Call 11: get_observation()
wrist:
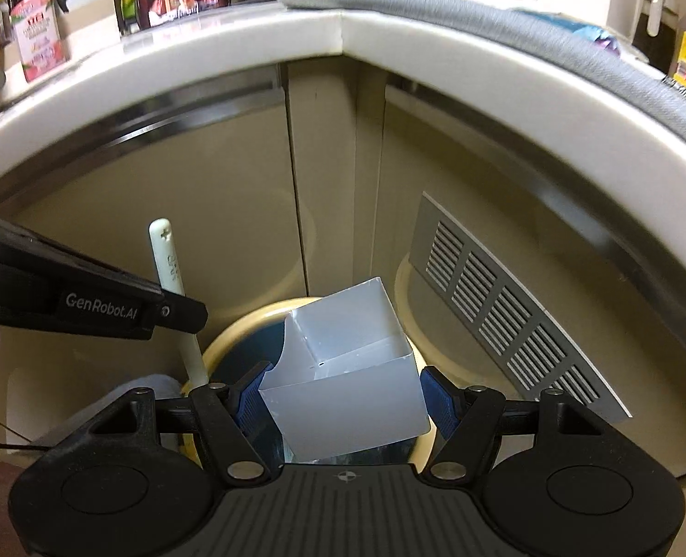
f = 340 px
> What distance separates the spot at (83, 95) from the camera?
about 0.165 m
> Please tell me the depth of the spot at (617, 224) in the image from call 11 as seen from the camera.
about 0.127 m
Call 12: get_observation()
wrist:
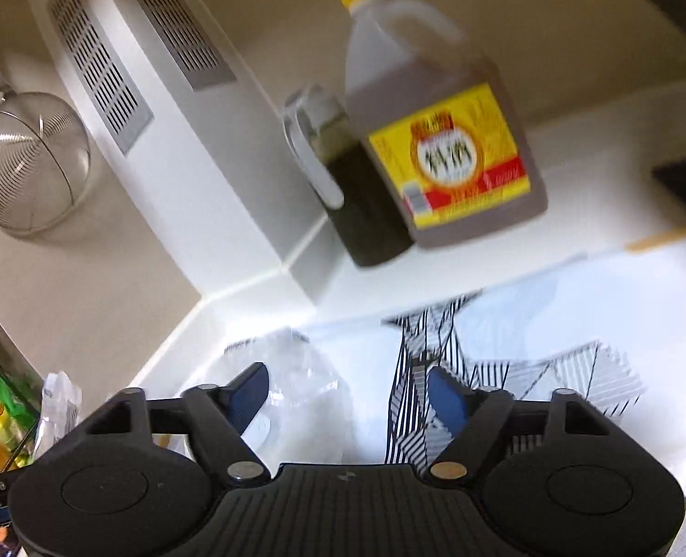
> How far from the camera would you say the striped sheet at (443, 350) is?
about 0.180 m
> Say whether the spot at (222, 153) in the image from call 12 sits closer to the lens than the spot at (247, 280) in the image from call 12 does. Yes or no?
yes
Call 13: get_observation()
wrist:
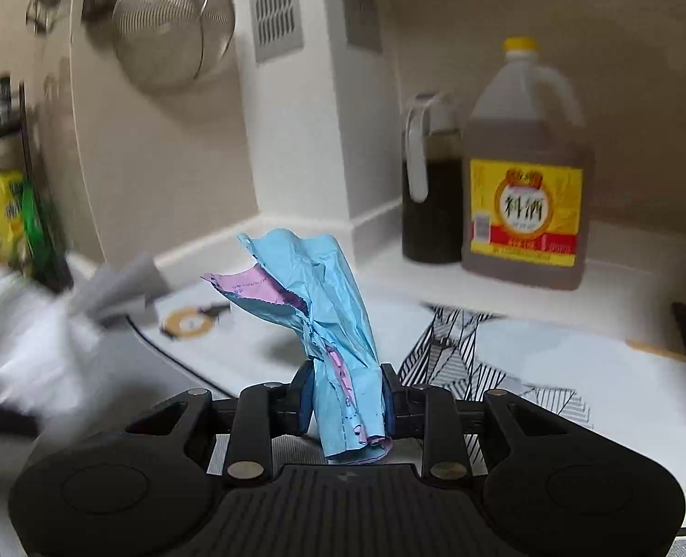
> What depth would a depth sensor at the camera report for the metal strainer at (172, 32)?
about 0.259 m
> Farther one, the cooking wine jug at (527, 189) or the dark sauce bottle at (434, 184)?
the dark sauce bottle
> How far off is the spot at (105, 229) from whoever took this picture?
about 0.295 m
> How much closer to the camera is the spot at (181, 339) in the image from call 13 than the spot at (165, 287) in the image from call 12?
0.096 m
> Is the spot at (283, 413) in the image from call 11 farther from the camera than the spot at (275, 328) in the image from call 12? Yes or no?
no
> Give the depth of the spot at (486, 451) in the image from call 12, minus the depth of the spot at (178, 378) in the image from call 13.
-0.169 m
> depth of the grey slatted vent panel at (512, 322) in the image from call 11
about 0.230 m
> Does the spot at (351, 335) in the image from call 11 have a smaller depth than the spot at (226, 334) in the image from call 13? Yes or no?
yes
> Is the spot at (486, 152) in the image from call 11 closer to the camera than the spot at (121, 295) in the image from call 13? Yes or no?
yes
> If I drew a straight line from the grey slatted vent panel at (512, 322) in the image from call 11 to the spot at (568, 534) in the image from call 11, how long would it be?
about 0.216 m
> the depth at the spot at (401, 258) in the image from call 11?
about 0.350 m
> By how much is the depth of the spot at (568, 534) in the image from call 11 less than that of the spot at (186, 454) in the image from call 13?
0.027 m
